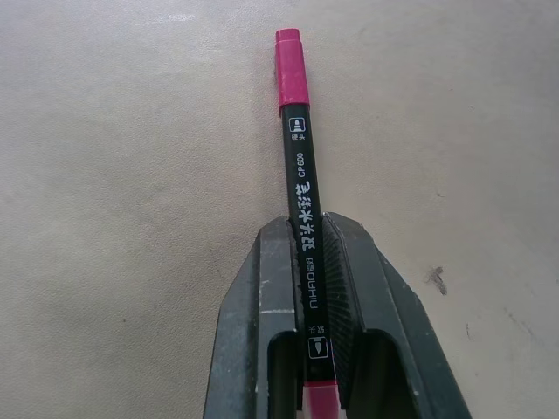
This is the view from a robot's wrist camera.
Is the gap between the camera and point (182, 292) smaller than 20 cm?
Answer:
Yes.
Tell me how far into the scene point (36, 356) sits, measured from the camera. Use centimetres. Just the number.
Answer:
9.2
Point (271, 28) — depth? Use centimetres. Just the number.
Answer:
12.7
Please report the distance between the lens and point (529, 333). Use centimetres. Just the number.
Answer:
10.5
Depth of point (119, 195) from the viewer? Use centimetres. Just the number.
Answer:
10.6
From where this photo was taken, how far away is point (25, 244)? Use centimetres. Just the number.
Answer:
10.0
how far away is point (486, 27) from the camera in this shot
Use centimetres. Just the number.
Answer:
13.6
